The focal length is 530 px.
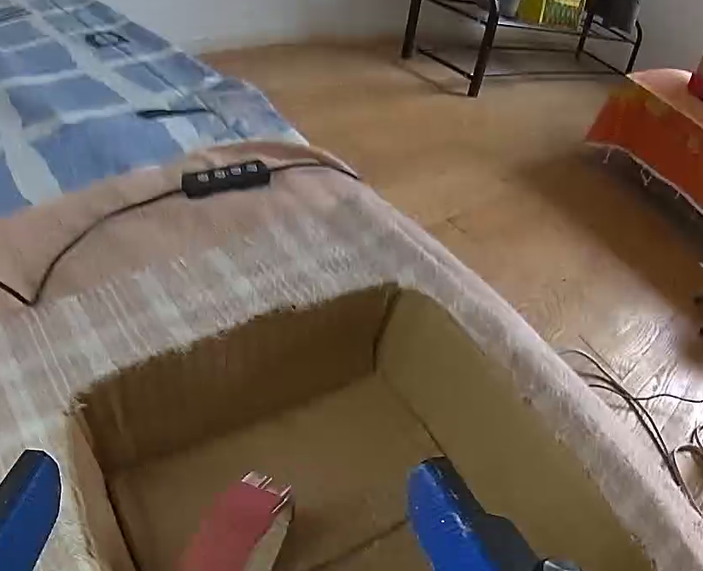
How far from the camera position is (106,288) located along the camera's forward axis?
294 millimetres

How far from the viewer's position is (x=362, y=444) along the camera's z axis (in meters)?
0.250

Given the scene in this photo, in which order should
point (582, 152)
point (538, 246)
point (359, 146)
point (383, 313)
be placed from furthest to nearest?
point (582, 152)
point (359, 146)
point (538, 246)
point (383, 313)

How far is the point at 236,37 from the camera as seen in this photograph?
1.535 metres

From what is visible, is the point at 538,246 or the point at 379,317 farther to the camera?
the point at 538,246

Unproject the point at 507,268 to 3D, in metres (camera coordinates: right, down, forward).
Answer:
(0.296, -0.034, 0.962)

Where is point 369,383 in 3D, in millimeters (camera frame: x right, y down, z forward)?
(10, 51, 277)

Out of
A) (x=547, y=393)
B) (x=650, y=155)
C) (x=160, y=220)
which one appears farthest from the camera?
(x=650, y=155)

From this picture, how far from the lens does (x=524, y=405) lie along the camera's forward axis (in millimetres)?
216

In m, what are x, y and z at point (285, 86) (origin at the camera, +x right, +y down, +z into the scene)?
(-0.162, -0.551, 1.380)

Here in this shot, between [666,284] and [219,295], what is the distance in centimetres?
113.3

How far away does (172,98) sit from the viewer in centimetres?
53.6

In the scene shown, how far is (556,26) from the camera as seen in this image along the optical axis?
70.39 inches

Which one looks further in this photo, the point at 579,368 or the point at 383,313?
the point at 579,368

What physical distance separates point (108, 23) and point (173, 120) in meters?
0.437

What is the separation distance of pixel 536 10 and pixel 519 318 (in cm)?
177.1

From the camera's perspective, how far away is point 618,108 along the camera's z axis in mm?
1293

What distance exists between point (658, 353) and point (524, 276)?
0.318 m

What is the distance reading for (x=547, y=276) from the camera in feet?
3.197

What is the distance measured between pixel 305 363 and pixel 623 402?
0.735 meters

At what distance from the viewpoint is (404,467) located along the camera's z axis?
24.5cm

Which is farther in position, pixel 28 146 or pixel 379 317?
pixel 28 146

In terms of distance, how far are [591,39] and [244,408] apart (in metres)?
3.101
